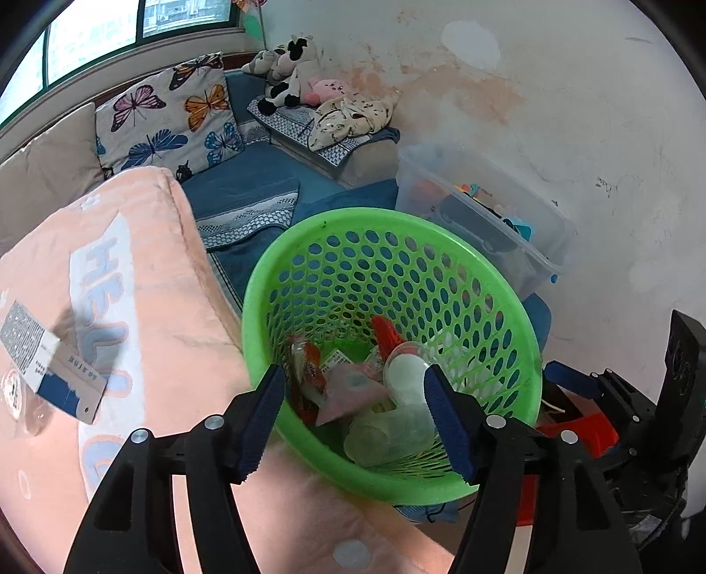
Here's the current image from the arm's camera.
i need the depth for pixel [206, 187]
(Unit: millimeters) It's roughly 797 mm from the lens.
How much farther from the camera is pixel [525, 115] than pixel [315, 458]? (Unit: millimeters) Just about 359 mm.
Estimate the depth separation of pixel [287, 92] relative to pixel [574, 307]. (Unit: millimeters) About 176 mm further away.
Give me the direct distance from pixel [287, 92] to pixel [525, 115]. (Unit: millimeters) approx 862 mm
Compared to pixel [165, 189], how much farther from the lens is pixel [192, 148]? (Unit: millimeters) Just about 492 mm.
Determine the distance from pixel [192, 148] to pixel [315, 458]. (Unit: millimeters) Just about 1087 mm.
